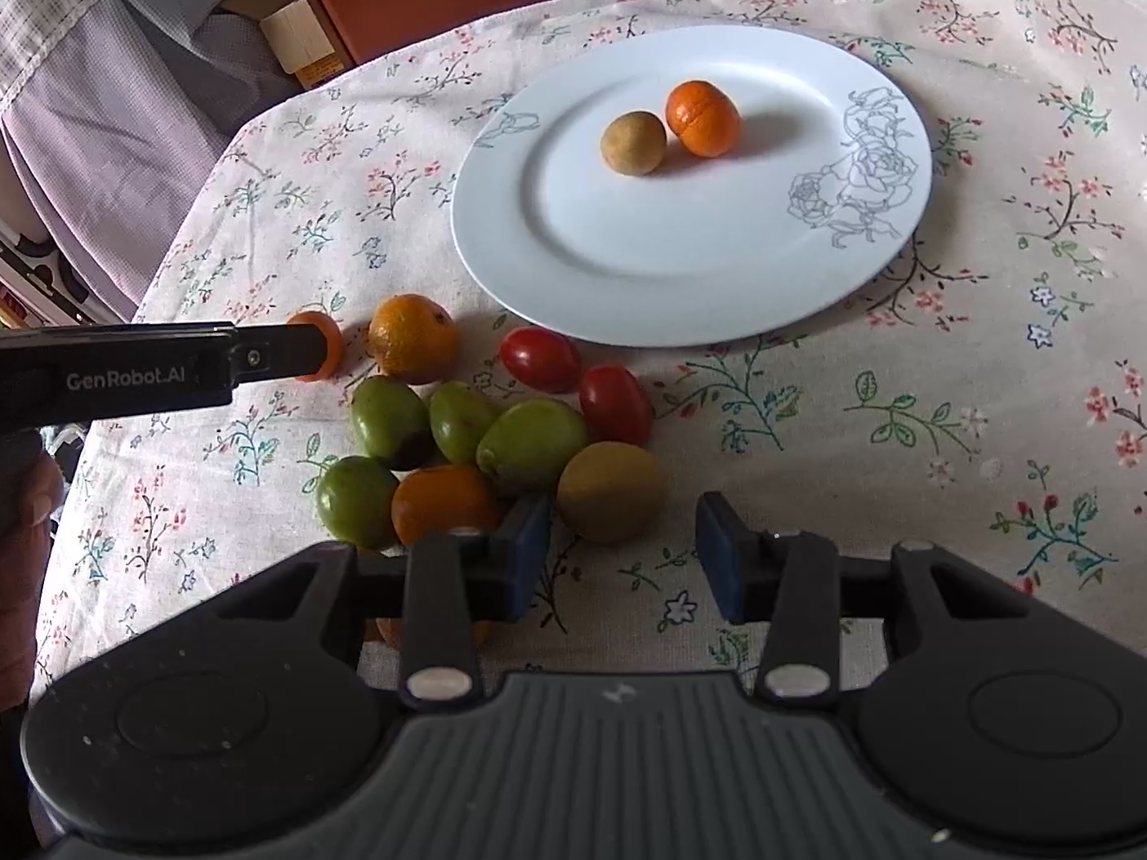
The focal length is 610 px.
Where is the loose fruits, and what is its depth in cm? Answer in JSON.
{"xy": [502, 428], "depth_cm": 17.3}
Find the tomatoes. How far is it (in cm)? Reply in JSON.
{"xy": [540, 359], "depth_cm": 19.9}
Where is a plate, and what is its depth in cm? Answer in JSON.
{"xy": [680, 242], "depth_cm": 22.4}
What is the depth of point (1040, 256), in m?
0.182
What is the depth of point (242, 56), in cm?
46.8
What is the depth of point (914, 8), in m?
0.281
